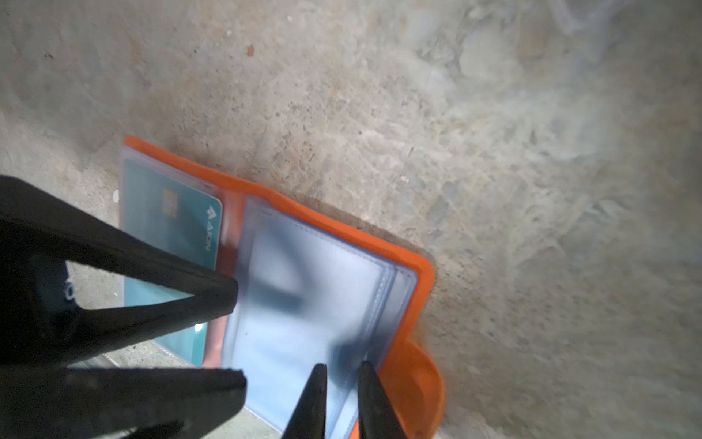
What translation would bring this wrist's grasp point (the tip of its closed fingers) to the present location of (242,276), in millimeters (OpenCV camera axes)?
(-41, -34, 12)

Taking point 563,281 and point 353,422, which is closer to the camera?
point 563,281

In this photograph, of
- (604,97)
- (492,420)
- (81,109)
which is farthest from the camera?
(81,109)

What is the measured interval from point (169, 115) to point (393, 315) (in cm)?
13.1

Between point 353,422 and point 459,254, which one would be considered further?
point 353,422

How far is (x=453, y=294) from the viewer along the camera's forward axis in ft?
0.275

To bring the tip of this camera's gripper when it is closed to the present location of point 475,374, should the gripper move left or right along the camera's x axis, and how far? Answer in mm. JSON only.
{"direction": "right", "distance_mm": 49}

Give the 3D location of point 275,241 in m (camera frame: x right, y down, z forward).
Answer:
(-0.025, 0.002, 0.098)

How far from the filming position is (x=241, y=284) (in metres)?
0.107

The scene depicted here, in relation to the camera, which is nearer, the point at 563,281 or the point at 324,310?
the point at 563,281

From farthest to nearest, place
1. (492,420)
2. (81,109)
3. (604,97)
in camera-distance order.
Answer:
(81,109) → (492,420) → (604,97)

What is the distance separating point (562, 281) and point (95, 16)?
0.731 ft

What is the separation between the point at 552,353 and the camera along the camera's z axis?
3.00 inches

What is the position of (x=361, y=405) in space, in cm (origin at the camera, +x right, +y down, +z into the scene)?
(0.7, 4.7, 7.4)

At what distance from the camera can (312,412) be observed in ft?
0.216

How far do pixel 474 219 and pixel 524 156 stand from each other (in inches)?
0.81

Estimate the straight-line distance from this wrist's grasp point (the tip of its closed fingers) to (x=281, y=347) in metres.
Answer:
0.027

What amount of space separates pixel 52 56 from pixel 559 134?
0.245 m

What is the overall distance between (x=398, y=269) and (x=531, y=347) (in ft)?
0.155

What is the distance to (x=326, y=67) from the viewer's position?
0.085 meters

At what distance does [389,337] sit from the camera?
0.090 metres

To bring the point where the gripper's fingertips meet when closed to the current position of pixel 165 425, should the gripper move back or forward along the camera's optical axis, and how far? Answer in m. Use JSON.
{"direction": "back", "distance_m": 0.029}

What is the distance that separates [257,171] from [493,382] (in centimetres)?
11.6

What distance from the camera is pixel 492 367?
0.275ft

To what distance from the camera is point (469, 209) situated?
7.7cm

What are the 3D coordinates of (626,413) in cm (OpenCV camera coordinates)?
(8.5, 4.8, 7.2)

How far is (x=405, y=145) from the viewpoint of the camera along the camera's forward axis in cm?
8.0
